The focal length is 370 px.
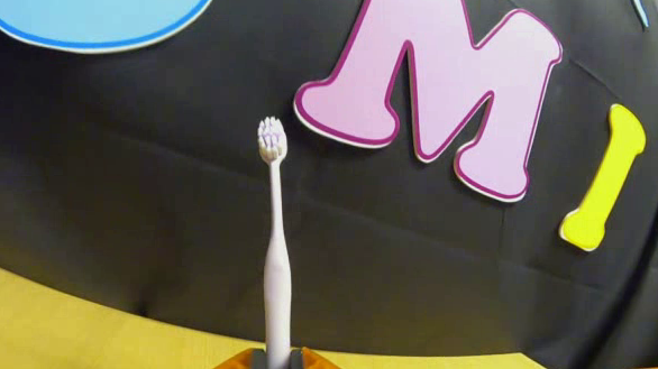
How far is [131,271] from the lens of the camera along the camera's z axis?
14.01 inches

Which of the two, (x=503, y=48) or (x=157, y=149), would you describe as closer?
(x=157, y=149)

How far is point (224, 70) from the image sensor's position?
315 mm

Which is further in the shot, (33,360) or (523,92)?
(523,92)

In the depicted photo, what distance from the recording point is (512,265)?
51.5 centimetres

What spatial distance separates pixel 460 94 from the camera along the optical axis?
0.395 m

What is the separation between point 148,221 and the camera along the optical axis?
0.341m

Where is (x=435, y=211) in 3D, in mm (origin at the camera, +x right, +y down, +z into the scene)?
(133, 37, 433)

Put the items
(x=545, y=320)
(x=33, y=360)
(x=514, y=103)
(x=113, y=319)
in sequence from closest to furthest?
(x=33, y=360) → (x=113, y=319) → (x=514, y=103) → (x=545, y=320)

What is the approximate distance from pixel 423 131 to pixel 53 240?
0.448m

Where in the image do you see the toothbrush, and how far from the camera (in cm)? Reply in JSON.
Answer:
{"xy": [275, 275], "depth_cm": 13.4}

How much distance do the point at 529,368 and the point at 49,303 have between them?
2.790ft

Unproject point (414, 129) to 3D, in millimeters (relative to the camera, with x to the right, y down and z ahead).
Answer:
(96, -69, 387)

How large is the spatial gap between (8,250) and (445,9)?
0.629 meters

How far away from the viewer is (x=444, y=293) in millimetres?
487

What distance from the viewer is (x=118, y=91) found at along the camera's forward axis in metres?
0.291

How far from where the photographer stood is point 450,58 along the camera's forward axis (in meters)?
0.381

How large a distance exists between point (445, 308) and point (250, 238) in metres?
0.327
